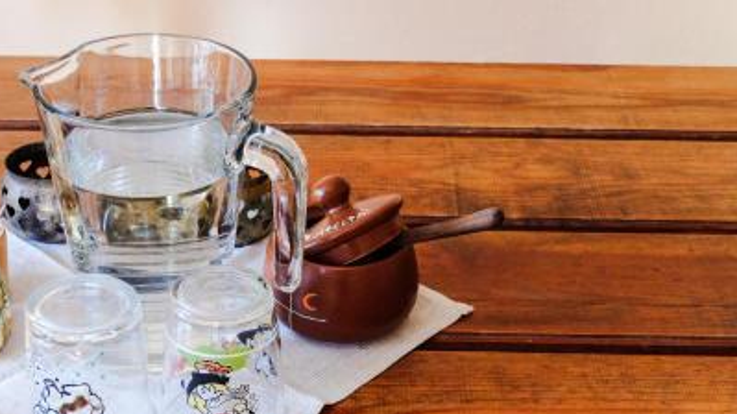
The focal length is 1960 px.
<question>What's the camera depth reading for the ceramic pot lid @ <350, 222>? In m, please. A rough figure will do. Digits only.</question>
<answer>1.3</answer>
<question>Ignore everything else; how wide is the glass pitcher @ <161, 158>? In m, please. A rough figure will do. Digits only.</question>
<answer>0.2</answer>
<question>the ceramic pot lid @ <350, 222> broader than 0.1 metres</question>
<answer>no</answer>
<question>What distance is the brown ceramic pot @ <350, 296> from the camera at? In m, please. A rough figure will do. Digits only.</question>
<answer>1.3</answer>
